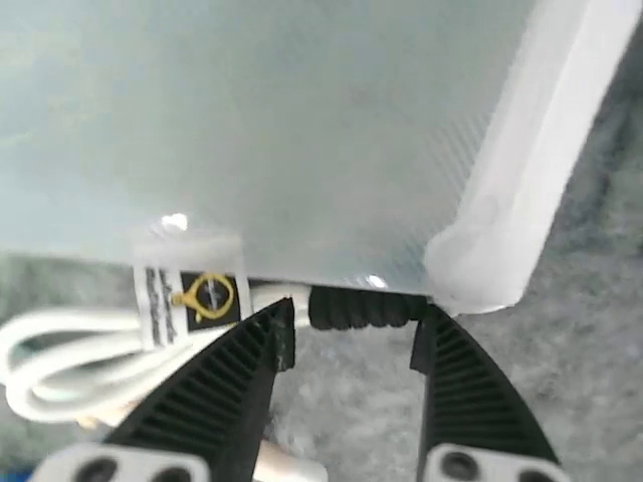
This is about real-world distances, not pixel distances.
The estimated distance from the spot at (609, 433) to the spot at (85, 287) is 19 cm.
The estimated distance from the spot at (287, 162) to the spot at (499, 417) is 8 cm.
The estimated distance from the spot at (414, 259) to the spot at (420, 193) is 2 cm.
